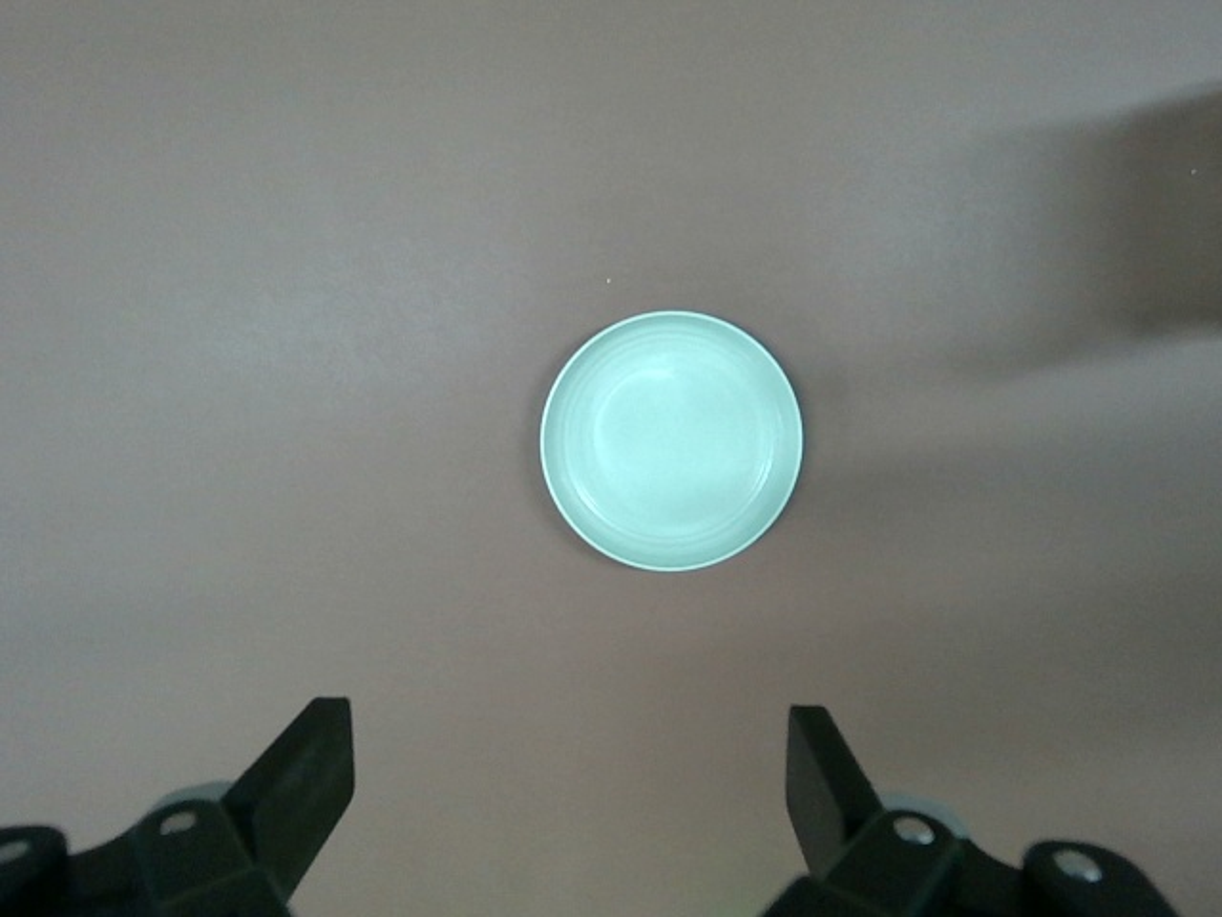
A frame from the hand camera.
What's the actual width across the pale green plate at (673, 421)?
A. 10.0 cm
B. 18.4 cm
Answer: B
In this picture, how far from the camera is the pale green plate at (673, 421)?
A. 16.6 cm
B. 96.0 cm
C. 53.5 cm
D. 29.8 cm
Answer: C
